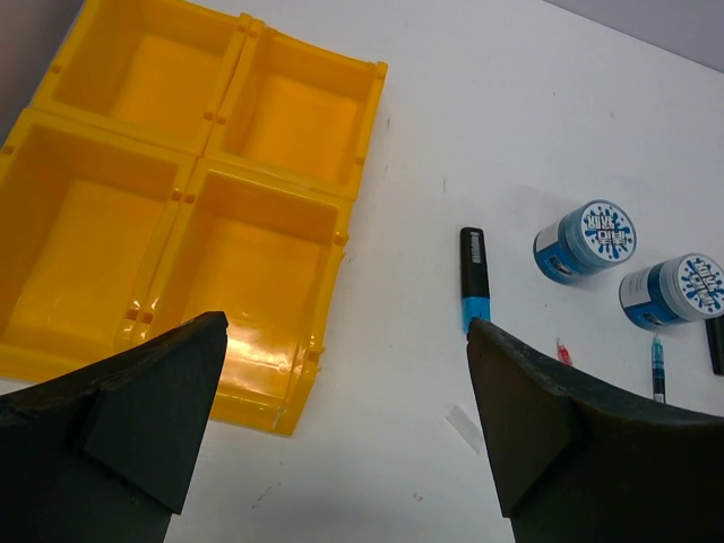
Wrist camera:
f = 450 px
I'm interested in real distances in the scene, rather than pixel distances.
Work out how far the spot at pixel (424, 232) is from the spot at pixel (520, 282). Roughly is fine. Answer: About 11 cm.
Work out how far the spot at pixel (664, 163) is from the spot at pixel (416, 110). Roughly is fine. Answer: About 33 cm.
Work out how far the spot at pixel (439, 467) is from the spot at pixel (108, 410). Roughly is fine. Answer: About 35 cm.
